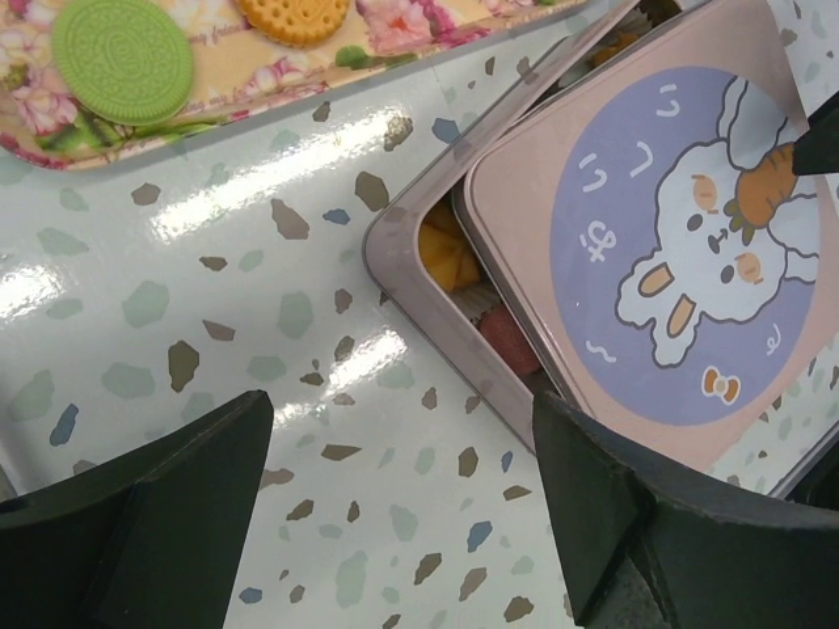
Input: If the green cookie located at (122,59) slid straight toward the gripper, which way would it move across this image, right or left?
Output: right
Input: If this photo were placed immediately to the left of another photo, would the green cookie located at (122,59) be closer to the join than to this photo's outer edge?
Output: no
